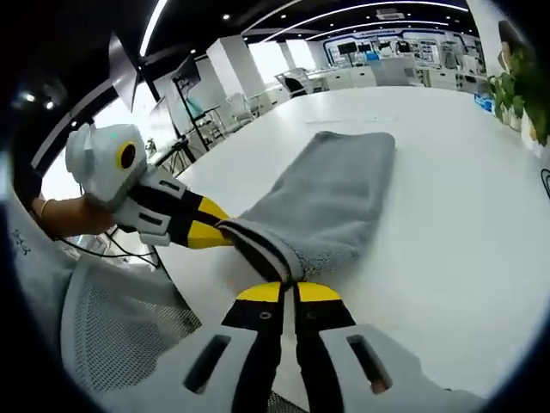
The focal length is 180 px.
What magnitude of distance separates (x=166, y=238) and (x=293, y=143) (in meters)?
0.403

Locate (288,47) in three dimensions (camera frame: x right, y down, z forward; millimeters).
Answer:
(136, -5305, 4642)

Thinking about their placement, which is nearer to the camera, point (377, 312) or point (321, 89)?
point (377, 312)

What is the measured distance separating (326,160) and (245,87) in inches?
172.75

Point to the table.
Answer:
(447,224)

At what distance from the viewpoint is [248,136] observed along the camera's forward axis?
0.699 m

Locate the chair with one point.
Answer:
(120, 318)

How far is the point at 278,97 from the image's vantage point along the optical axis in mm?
3360

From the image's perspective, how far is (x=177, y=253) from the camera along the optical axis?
0.292 meters

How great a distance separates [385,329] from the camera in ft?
0.363

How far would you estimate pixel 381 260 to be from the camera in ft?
0.537

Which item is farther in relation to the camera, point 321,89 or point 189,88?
point 321,89

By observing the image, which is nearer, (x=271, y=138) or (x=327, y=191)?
(x=327, y=191)

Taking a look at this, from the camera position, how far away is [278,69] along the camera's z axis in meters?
4.675

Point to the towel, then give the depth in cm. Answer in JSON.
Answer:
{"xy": [331, 202], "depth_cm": 23.6}

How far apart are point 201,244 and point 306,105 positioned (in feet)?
2.794

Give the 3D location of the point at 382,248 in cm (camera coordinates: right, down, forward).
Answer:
(10.8, 5.2, 17.3)

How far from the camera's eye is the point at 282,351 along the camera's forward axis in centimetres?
12.8

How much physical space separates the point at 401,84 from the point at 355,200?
2.357 m

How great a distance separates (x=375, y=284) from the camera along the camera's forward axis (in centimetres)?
14.8
